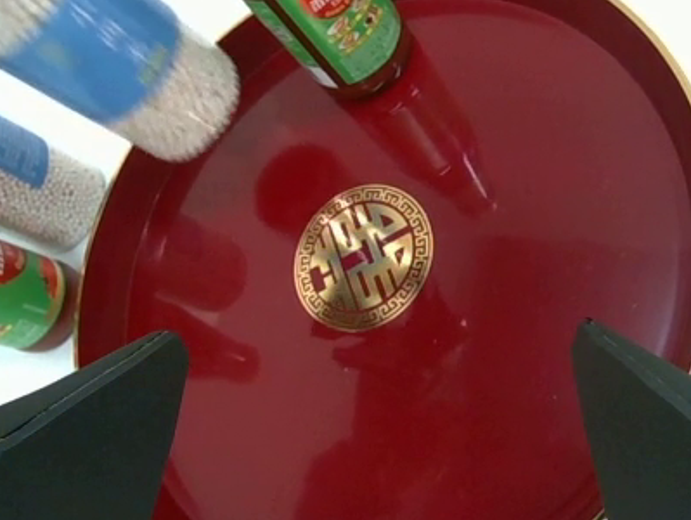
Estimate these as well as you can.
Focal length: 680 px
### What's farther from the viewpoint: the red plate at [536, 406] or the spot at pixel [232, 345]?
the spot at pixel [232, 345]

### Between the spot at pixel [556, 170] and the silver-lidded shaker at [68, 16], which is further from where the shot was taken?
the spot at pixel [556, 170]

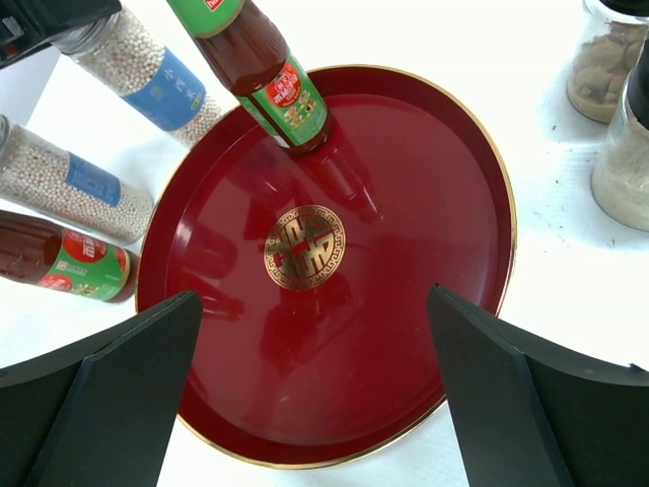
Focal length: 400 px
### What's farther from the viewpoint: the red plate at [406, 304] or the spot at pixel [244, 235]?
the spot at pixel [244, 235]

### Between the spot at pixel [164, 190] and the spot at pixel [125, 153], which is further from where the shot was taken?
the spot at pixel [125, 153]

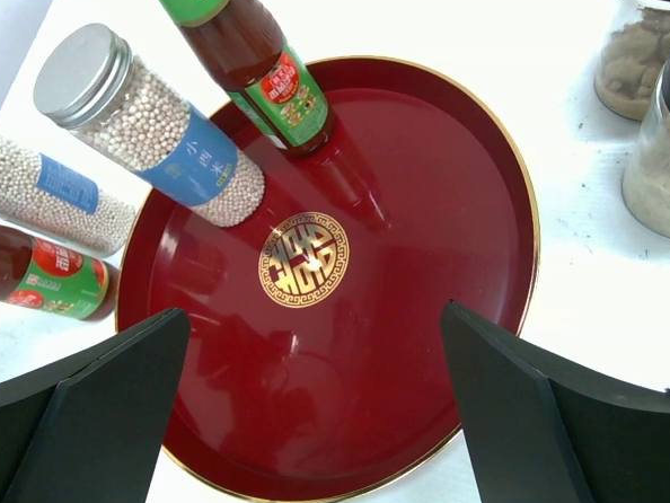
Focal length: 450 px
### What's farther from the viewpoint: the spot at pixel [335, 59] or the red plate at [461, 187]?
the spot at pixel [335, 59]

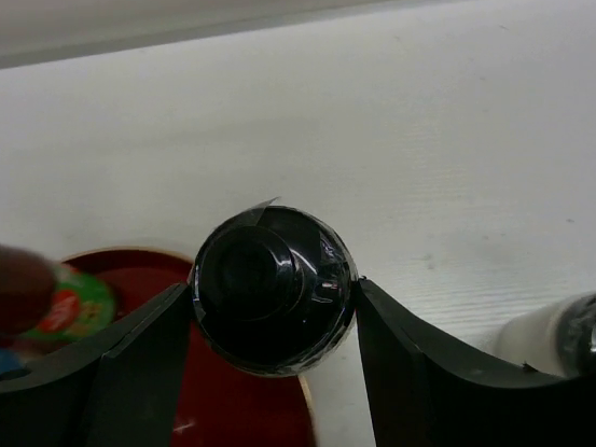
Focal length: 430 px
### What's farther from the viewpoint: the spot at pixel [292, 149] or the black-capped bottle at [263, 276]?
the spot at pixel [292, 149]

